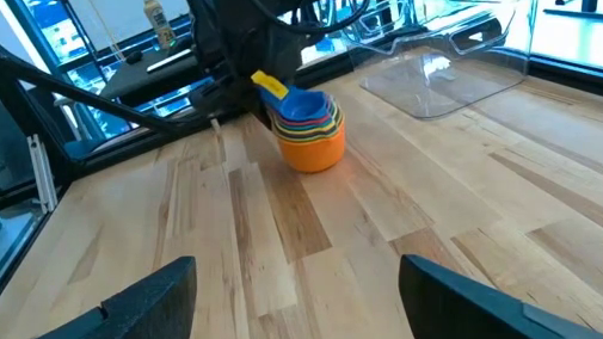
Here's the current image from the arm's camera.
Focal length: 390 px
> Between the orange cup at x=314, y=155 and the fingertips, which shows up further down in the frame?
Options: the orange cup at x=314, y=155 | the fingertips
the fingertips
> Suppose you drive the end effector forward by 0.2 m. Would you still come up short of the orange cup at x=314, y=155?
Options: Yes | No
Yes
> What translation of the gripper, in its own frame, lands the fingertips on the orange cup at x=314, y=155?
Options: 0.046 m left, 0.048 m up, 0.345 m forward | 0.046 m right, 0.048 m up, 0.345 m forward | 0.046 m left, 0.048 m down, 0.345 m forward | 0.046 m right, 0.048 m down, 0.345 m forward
0.046 m right, 0.048 m down, 0.345 m forward
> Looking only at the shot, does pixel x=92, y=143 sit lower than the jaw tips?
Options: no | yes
no
